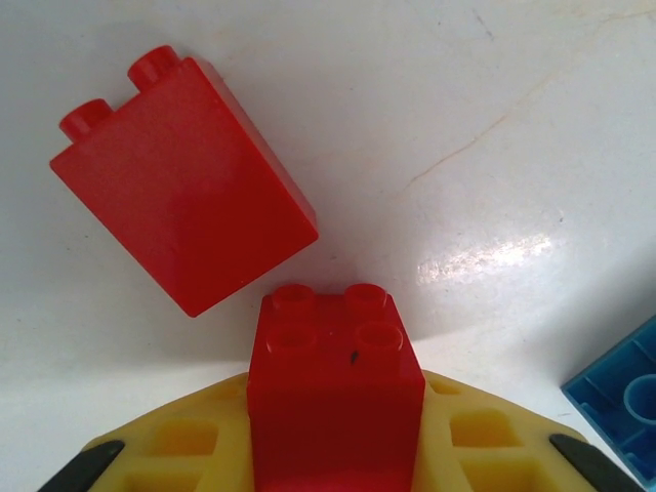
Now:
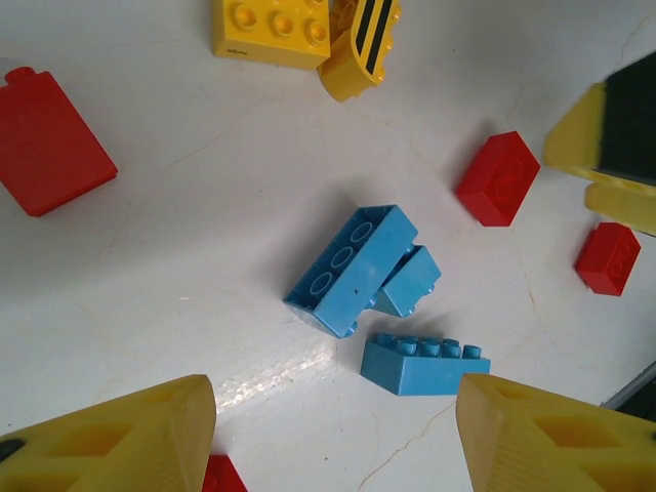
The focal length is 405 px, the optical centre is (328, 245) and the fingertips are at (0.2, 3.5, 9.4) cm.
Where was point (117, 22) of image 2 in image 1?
out of view
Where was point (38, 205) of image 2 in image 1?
[203, 304]
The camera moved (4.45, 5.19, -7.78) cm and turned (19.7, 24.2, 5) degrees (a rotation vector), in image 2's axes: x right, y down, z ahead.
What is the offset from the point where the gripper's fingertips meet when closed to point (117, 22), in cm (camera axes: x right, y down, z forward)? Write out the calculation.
In image 1: out of view, so can't triangulate
Depth: about 15.5 cm
Right of the camera: about -8.2 cm
Down from the camera: about -8.7 cm
From the fingertips = (right, down, depth) - fingertips = (-8.2, -8.7, 15.5) - (0.2, 3.5, 9.4) = (-8.4, -12.2, 6.1) cm
Between the fingers? no
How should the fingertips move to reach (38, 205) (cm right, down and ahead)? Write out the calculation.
In image 1: (203, 304)
Lens distortion: small
With the camera's turn undone = (203, 304) rotated by (-19.7, -24.2, -5) degrees = (-55, 533)
Parallax in y = 533 - 205 = 328 px
Pixels from centre = 533 - 245 = 288 px
Depth = (focal length * move down - pixels from centre * move ahead) / parallax = (405 * 5.19 - 288 * (-7.78)) / 328 = (2101.95 - (-2240.64)) / 328 = 4342.59 / 328 = 13.2 cm
Right of the camera = (x - centre x) * depth / focal length = (38 - 328) * 13.2 / 405 = -9.5 cm
Down from the camera = (y - centre y) * depth / focal length = (205 - 245) * 13.2 / 405 = -1.3 cm
From the fingertips = (right, down, depth) - fingertips = (-9.5, -1.3, 13.2) - (0.2, 3.5, 9.4) = (-9.7, -4.8, 3.8) cm
Between the fingers? no
